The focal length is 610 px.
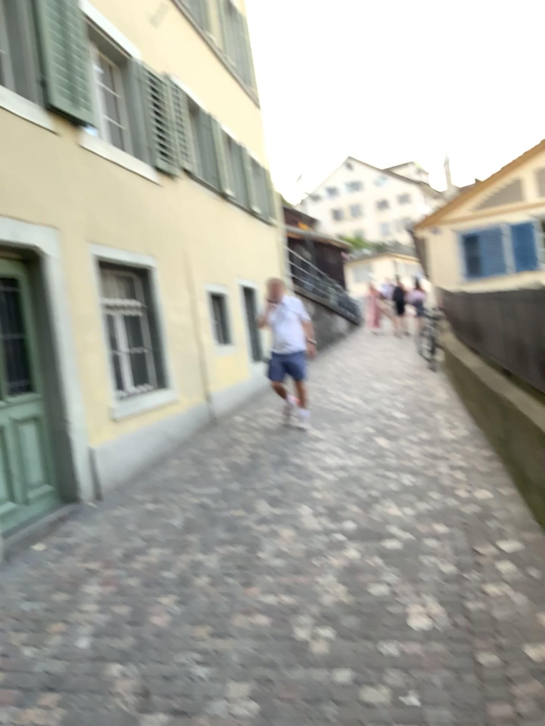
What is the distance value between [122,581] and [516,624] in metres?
2.13

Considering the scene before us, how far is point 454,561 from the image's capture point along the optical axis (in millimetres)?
3254

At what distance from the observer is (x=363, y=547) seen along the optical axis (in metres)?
3.61

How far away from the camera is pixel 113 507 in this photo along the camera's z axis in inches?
193

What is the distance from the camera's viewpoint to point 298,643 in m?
2.66

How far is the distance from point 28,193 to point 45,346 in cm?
124

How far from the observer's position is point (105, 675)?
2.60 metres

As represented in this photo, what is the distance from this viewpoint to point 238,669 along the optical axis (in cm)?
252

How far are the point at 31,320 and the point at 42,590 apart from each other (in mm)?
2151

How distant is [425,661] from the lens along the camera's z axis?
2443 millimetres

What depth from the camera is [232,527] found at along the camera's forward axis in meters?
4.21

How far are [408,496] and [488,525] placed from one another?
2.56 ft

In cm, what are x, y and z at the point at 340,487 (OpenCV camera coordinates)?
(52, 99, 477)

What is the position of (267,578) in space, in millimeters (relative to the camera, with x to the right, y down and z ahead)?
(-37, 1201, 3365)

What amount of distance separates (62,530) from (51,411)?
3.20 feet

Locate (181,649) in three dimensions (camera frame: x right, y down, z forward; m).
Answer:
(-0.41, 1.29, 2.72)

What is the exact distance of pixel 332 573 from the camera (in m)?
3.33
